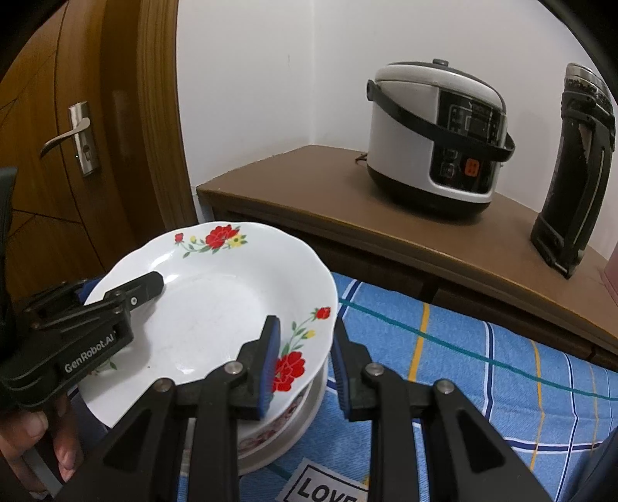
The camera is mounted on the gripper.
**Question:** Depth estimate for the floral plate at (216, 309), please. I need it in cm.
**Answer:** around 15.4 centimetres

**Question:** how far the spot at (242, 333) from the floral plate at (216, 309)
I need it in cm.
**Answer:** around 2.8 centimetres

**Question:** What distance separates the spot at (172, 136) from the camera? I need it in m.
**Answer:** around 0.265 metres

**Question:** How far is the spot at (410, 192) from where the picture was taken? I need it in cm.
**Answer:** around 26.8 centimetres

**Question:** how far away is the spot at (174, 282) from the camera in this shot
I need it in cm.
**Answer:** around 16.9 centimetres

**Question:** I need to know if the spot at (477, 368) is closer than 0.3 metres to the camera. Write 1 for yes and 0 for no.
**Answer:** 1

